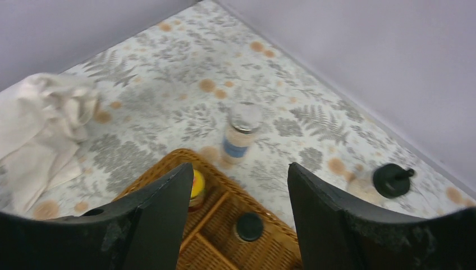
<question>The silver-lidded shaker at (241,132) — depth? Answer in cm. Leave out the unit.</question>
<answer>38.9</answer>
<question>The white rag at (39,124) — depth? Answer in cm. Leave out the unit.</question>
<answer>42.2</answer>
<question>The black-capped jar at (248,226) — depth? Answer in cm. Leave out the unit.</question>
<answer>35.1</answer>
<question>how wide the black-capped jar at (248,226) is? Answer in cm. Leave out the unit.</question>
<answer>4.0</answer>
